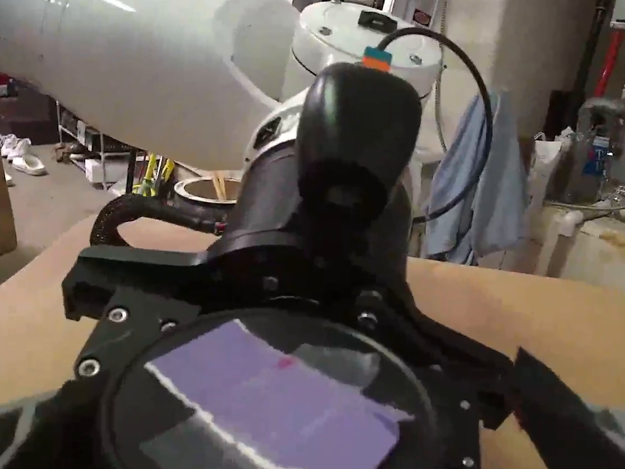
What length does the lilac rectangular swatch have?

It's about 1.9 inches long.

